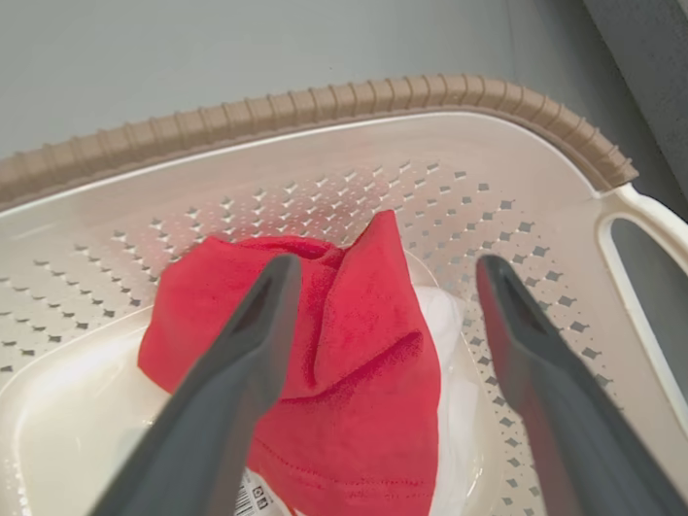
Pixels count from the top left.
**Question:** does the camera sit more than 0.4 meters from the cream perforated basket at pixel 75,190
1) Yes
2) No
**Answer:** 2

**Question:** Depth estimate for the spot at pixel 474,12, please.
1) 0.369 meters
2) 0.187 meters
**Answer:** 1

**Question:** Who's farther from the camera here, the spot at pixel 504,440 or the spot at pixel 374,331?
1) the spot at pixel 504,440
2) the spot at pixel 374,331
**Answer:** 1

